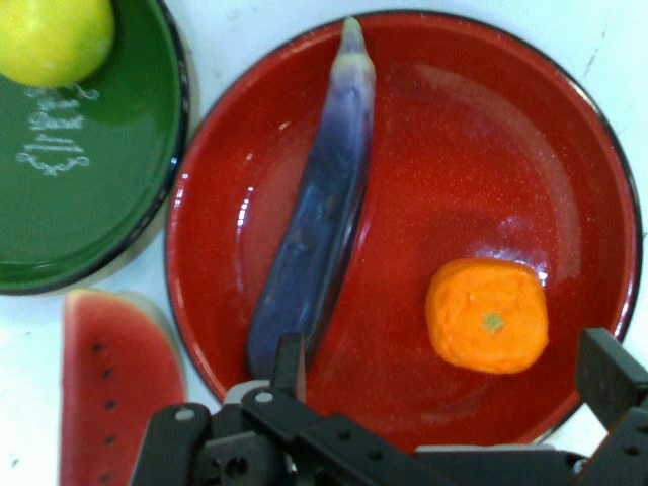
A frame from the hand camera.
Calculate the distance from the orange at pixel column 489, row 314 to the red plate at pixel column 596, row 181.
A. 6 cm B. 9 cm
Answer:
B
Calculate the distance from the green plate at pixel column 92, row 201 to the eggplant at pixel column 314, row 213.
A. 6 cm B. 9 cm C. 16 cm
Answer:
C
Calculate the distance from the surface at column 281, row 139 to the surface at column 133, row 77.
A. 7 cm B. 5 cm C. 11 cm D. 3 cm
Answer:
C
